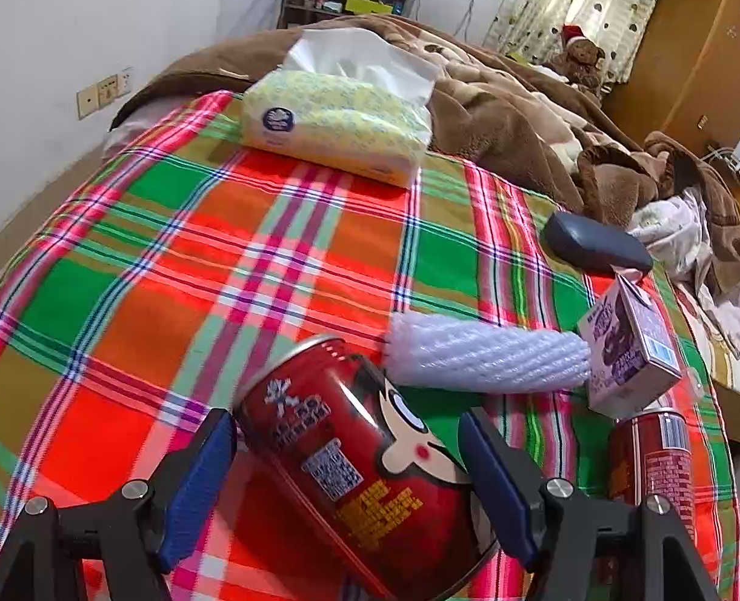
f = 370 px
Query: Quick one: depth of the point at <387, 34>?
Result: 72.3cm
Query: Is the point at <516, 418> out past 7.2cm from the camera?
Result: yes
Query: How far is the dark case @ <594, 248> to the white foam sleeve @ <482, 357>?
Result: 19.7cm
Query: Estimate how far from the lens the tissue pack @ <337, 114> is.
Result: 23.8cm
